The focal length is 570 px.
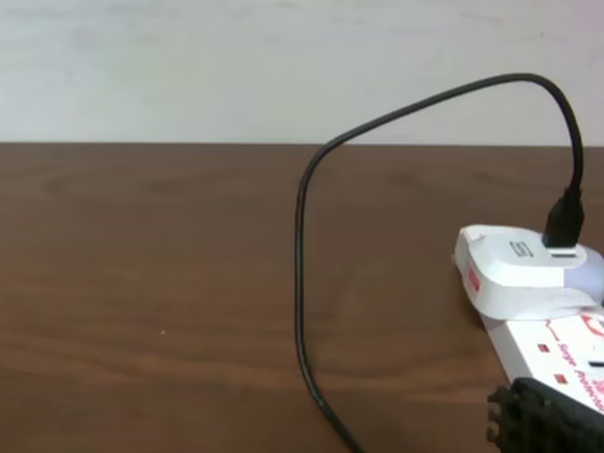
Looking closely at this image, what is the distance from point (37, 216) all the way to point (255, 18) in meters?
0.283

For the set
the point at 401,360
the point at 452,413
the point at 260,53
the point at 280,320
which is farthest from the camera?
the point at 260,53

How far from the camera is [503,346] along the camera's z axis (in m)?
0.341

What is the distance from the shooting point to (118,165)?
0.561 m

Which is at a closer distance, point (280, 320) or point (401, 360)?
point (401, 360)

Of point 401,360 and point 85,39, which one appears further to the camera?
point 85,39

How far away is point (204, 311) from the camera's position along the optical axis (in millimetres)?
370

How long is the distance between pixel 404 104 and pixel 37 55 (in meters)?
0.385

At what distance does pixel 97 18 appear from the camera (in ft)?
1.797

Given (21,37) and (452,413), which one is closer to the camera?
(452,413)

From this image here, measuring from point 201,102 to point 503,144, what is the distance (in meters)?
0.305

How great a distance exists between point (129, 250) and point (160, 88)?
0.229 metres

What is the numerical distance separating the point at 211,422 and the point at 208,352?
5.2 cm

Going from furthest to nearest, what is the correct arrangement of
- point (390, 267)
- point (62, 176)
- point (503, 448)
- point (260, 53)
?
1. point (260, 53)
2. point (62, 176)
3. point (390, 267)
4. point (503, 448)

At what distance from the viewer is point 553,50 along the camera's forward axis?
1.937ft

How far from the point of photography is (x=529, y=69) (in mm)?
599

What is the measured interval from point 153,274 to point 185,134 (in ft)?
0.829

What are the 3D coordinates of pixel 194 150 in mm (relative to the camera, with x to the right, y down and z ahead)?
(-115, -81, 594)

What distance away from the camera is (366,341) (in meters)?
0.350

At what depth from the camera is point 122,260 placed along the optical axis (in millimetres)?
418

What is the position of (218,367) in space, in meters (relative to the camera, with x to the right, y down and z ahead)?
(-0.049, 0.082, 0.326)

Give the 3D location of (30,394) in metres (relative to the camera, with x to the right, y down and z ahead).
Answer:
(-0.154, 0.096, 0.302)

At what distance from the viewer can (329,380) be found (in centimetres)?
32.2
